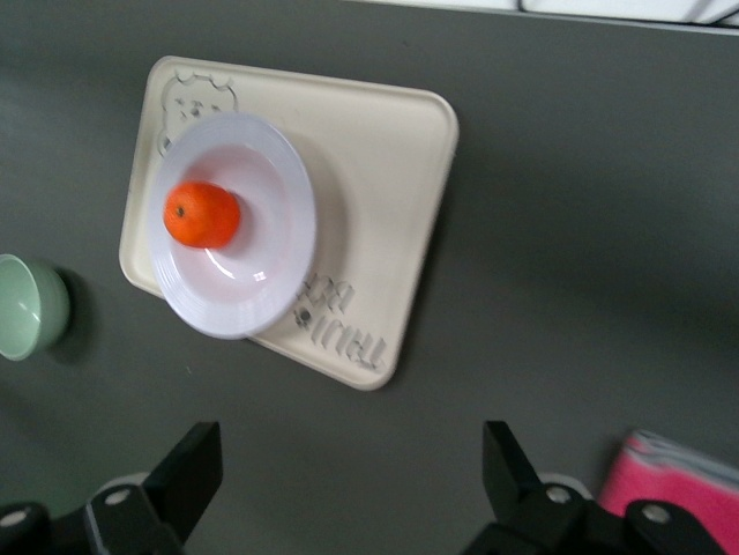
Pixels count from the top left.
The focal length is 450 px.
Q: i wonder if the orange is wider than 100 mm
Yes or no?
A: No
Q: How far back from the lens is the plate (mm)?
A: 467 mm
Q: Work out how far the orange @ (202,215) is from the plate @ (267,266). Give it in mm.
A: 81 mm
